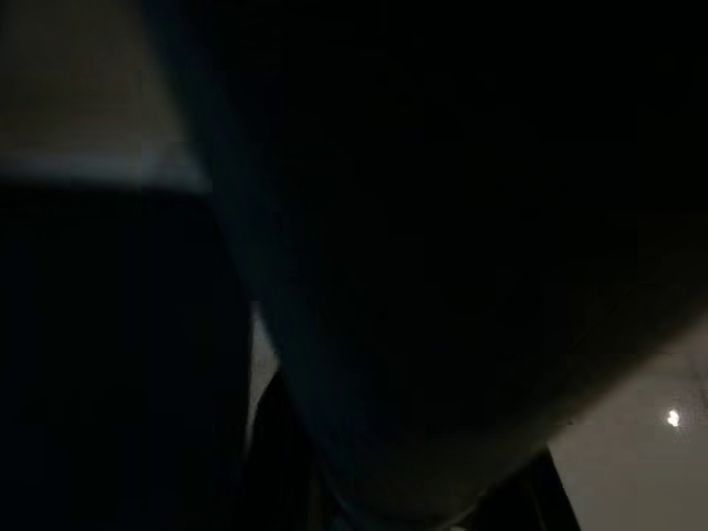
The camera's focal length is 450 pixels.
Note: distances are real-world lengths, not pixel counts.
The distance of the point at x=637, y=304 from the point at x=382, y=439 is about 36 mm.
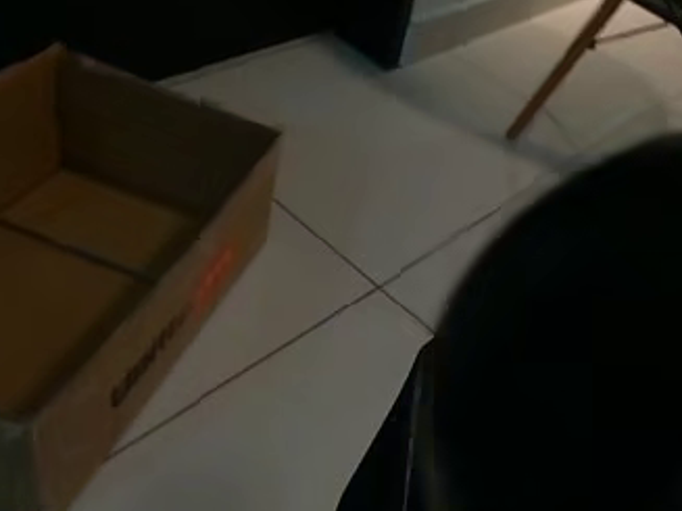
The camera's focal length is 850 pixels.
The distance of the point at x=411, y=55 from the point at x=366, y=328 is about 625 mm.
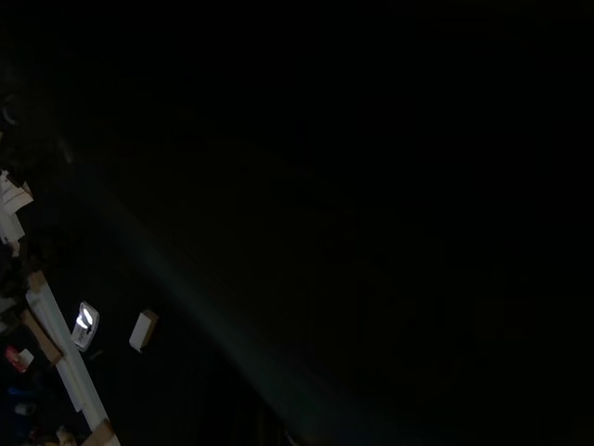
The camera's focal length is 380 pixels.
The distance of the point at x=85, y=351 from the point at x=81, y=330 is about 51 mm.
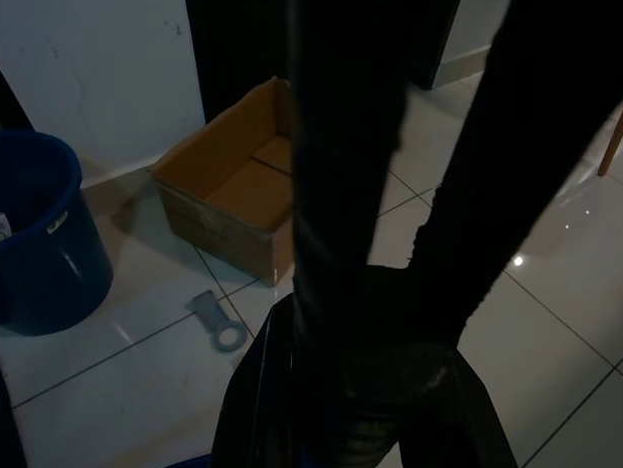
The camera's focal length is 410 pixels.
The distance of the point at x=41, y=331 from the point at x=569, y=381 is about 1058 mm.
